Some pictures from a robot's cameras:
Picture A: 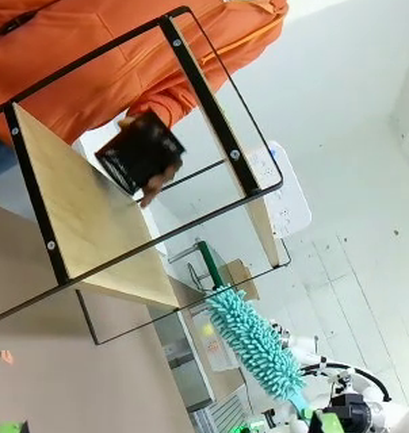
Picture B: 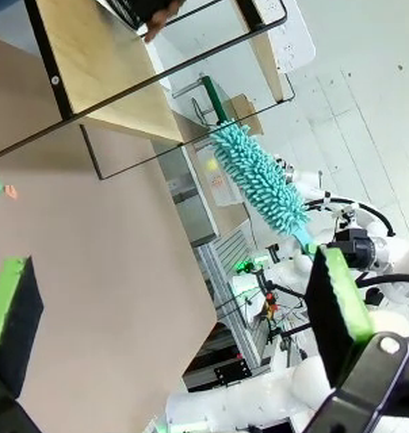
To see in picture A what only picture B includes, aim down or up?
down
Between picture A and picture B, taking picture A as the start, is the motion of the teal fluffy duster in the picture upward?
yes
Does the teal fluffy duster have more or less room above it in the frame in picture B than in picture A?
less
